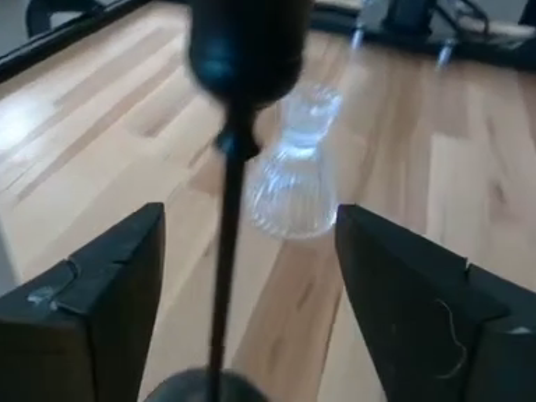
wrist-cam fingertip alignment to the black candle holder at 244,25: 0.004 m left, 0.050 m up
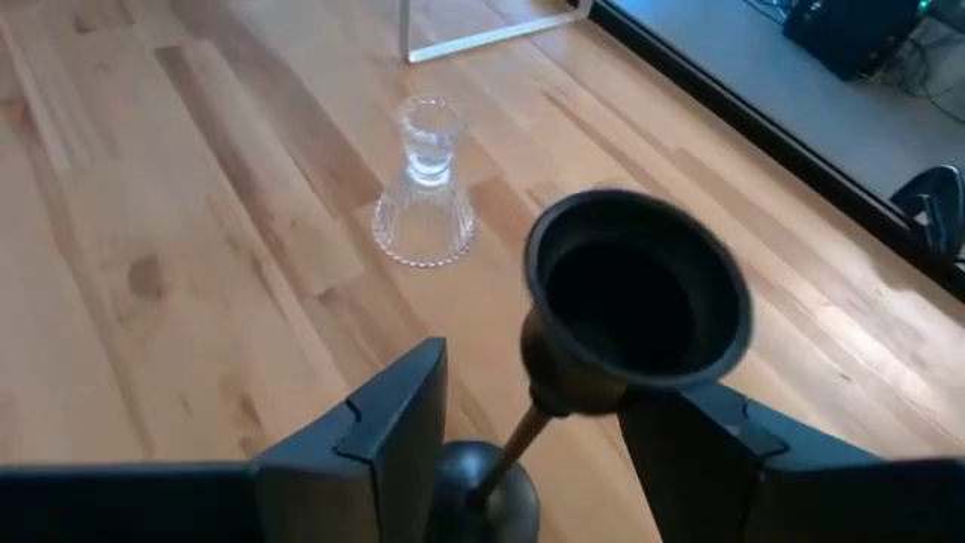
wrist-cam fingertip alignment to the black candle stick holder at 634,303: 0.015 m right, 0.019 m up
